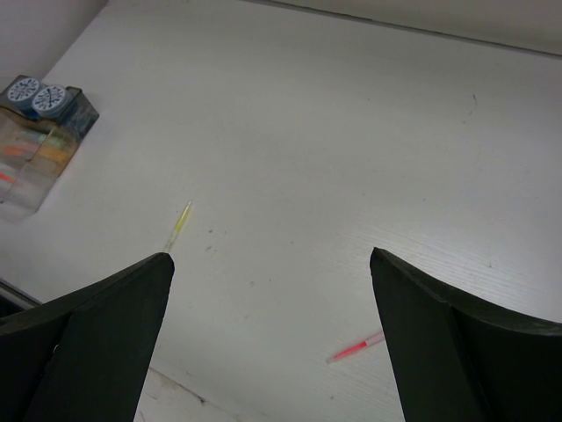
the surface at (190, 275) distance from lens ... 20 in.
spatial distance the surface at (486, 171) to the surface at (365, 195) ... 7 in.
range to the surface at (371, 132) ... 22 in.
